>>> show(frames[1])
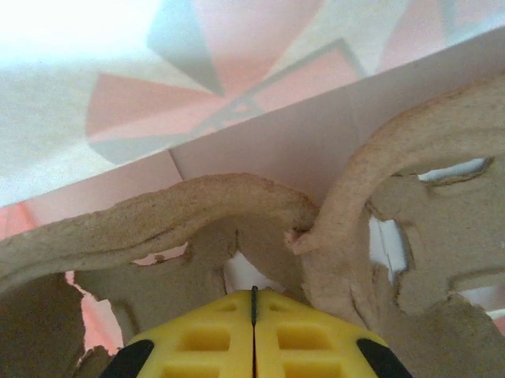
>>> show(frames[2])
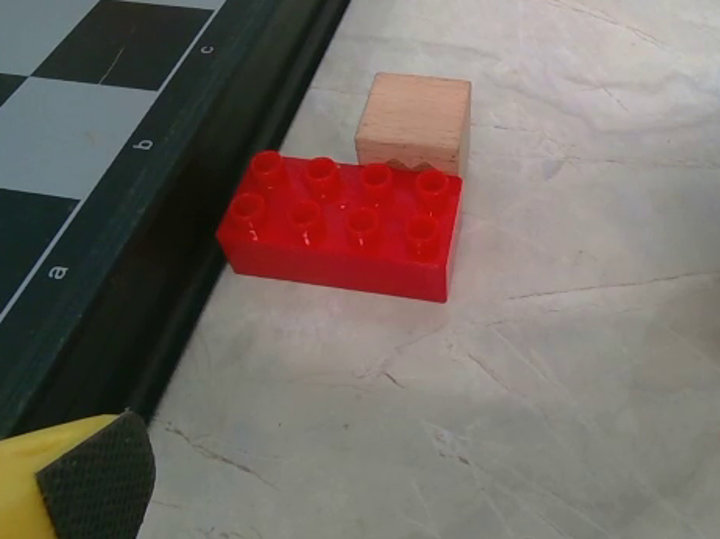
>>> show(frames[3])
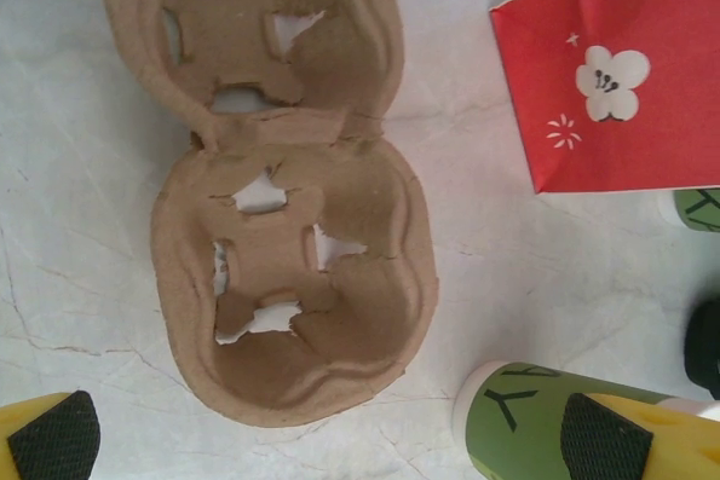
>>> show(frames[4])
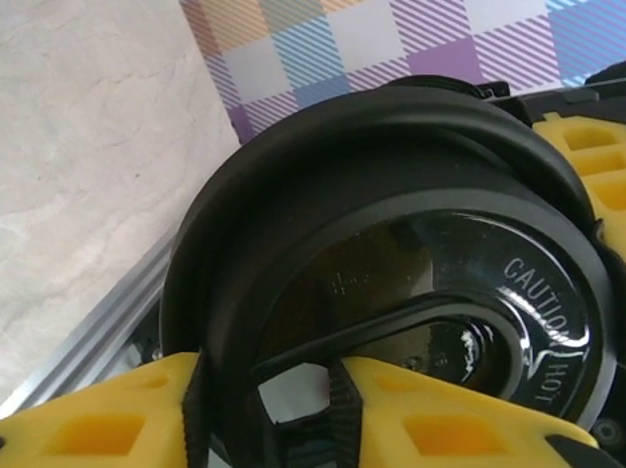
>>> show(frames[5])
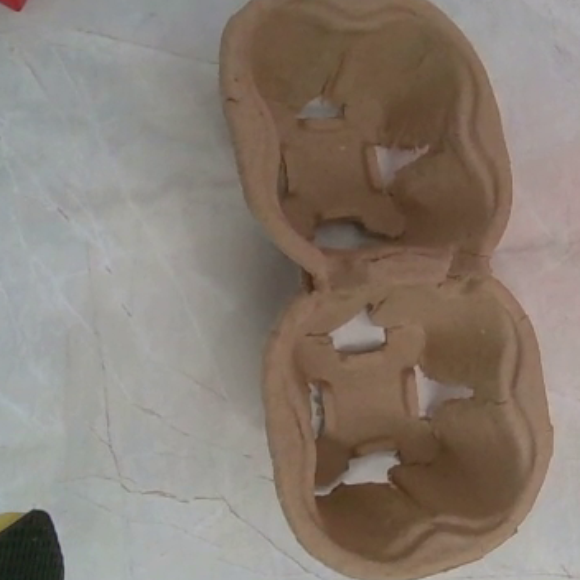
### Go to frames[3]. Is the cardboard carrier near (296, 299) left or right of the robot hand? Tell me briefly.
Left, judging by the image.

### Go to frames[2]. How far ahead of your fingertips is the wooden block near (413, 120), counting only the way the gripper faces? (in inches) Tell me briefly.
I'd say 4.1 inches.

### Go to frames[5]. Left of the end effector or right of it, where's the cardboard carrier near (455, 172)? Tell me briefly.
Pretty sure it's right.

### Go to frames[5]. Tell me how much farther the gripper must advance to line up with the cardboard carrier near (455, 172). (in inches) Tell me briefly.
Around 6.8 inches to go.

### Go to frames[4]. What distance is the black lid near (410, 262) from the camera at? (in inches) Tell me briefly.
The depth is 3.5 inches.

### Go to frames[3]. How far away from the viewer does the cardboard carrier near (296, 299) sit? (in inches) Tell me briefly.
I'd say 8.5 inches.

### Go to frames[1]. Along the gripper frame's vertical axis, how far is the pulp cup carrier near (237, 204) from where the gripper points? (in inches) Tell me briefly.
I'd say 1.3 inches up.

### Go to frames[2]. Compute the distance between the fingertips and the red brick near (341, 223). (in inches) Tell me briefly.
3.5 inches away.

